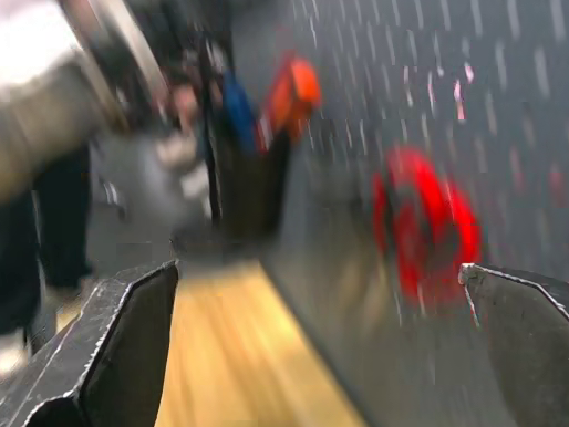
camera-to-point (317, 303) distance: 51.4 cm
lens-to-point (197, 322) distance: 56.0 cm
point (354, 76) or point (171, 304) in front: point (171, 304)
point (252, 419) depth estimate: 42.6 cm
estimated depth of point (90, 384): 6.0 cm
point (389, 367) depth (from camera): 38.3 cm
